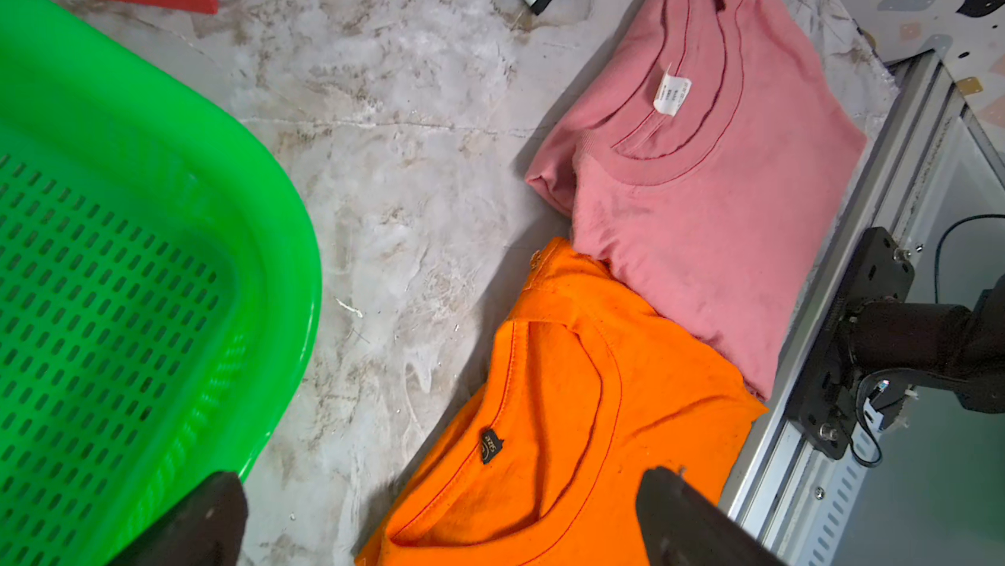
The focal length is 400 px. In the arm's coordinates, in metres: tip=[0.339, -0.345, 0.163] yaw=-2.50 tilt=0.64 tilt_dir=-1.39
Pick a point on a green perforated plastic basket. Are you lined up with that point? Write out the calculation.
Green perforated plastic basket: pixel (102, 268)
Spot straight below the gripper: (368, 377)
Error right in the picture ≈ -0.128 m
Error up in the picture ≈ 0.057 m
Picture right, in the arm's axes = (cos(yaw), sin(yaw)) = (cos(-2.50), sin(-2.50)) = (-0.801, -0.598)
Picture up, in the arm's axes = (-sin(yaw), cos(yaw)) = (0.598, -0.801)
Move = error right × picture right + error up × picture up = -0.128 × (-0.801, -0.598) + 0.057 × (0.598, -0.801) = (0.137, 0.031) m
Target = tip + move = (0.339, -0.345) + (0.137, 0.031) = (0.476, -0.314) m
Length of the move = √(0.137² + 0.031²) = 0.140 m
Lined up (within 0.02 m)? 0.140 ≥ 0.02, so no
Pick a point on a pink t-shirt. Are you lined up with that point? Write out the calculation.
Pink t-shirt: pixel (699, 196)
Spot straight below the gripper: (368, 377)
Error right in the picture ≈ 0.233 m
Error up in the picture ≈ 0.110 m
Picture right, in the arm's axes = (cos(yaw), sin(yaw)) = (cos(-2.50), sin(-2.50)) = (-0.801, -0.598)
Picture up, in the arm's axes = (-sin(yaw), cos(yaw)) = (0.598, -0.801)
Move = error right × picture right + error up × picture up = 0.233 × (-0.801, -0.598) + 0.110 × (0.598, -0.801) = (-0.121, -0.227) m
Target = tip + move = (0.339, -0.345) + (-0.121, -0.227) = (0.218, -0.572) m
Length of the move = √((-0.121)² + (-0.227)²) = 0.257 m
Lined up (within 0.02 m)? 0.257 ≥ 0.02, so no
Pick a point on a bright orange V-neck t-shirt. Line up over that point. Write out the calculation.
Bright orange V-neck t-shirt: pixel (608, 397)
Spot straight below the gripper: (368, 377)
Error right in the picture ≈ 0.153 m
Error up in the picture ≈ -0.018 m
Picture right, in the arm's axes = (cos(yaw), sin(yaw)) = (cos(-2.50), sin(-2.50)) = (-0.801, -0.598)
Picture up, in the arm's axes = (-sin(yaw), cos(yaw)) = (0.598, -0.801)
Move = error right × picture right + error up × picture up = 0.153 × (-0.801, -0.598) + (-0.018) × (0.598, -0.801) = (-0.133, -0.077) m
Target = tip + move = (0.339, -0.345) + (-0.133, -0.077) = (0.206, -0.422) m
Length of the move = √((-0.133)² + (-0.077)²) = 0.154 m
Lined up to begin with (within 0.02 m)? 0.154 ≥ 0.02, so no
